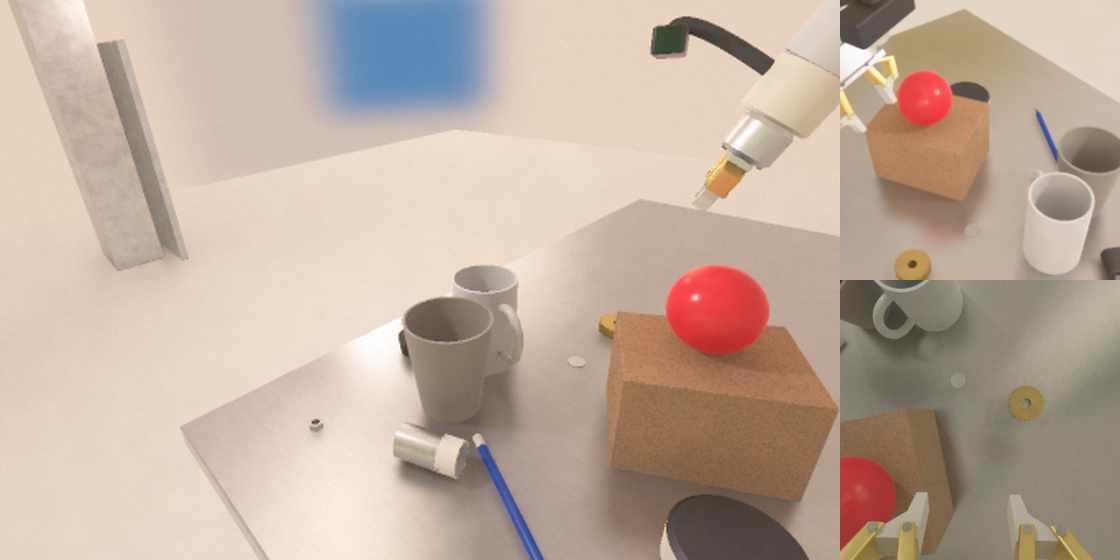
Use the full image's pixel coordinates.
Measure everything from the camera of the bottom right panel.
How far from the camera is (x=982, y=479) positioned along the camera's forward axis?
1.055ft

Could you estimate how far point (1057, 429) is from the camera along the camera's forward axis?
0.31 m

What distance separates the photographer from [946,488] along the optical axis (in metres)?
0.31

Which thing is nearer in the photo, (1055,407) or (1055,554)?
(1055,554)

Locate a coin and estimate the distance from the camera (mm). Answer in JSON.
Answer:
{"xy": [958, 380], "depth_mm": 319}

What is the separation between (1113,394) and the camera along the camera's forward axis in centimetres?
30.4

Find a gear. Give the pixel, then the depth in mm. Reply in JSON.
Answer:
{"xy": [1033, 400], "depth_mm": 301}

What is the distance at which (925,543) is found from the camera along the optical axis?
0.23 meters

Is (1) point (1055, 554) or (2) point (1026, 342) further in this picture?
(2) point (1026, 342)

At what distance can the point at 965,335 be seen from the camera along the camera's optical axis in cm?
31.8

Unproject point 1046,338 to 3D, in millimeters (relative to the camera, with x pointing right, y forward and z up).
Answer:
(84, 309, 104)

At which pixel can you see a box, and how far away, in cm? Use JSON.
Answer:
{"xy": [899, 455], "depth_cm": 23.0}

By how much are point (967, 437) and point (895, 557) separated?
0.16m

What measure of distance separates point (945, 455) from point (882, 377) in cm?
13.9

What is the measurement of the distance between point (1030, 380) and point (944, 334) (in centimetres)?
12.9

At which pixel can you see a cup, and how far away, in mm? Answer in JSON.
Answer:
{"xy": [841, 301], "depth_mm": 239}

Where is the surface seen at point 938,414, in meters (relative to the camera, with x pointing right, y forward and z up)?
(-0.056, 0.325, 0.007)

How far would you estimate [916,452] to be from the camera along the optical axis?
0.23m

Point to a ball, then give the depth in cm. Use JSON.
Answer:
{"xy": [842, 501], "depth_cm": 16.5}

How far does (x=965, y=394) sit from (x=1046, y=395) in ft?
0.34

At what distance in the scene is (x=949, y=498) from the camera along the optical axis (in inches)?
12.49

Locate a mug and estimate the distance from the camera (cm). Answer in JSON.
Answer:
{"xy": [919, 304], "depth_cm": 24.3}
